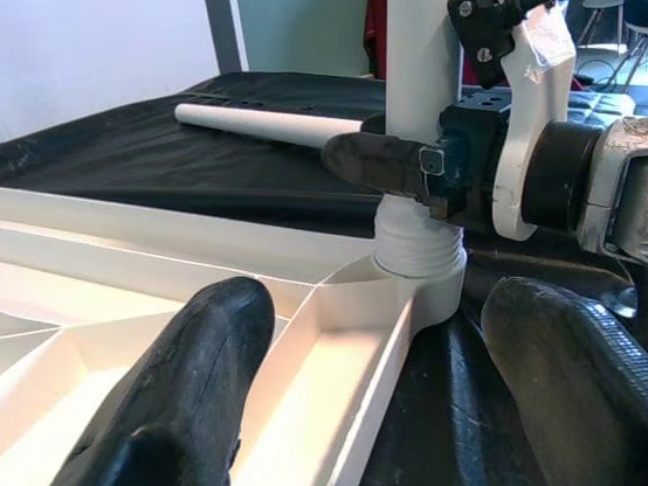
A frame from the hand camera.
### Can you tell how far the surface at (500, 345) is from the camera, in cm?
9.6 centimetres

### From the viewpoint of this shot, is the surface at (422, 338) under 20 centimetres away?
no

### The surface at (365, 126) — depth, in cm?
22.2 centimetres

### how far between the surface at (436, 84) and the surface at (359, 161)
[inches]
1.8 inches

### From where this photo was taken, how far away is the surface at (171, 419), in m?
0.059 metres

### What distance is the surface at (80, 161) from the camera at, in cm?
54.8 centimetres

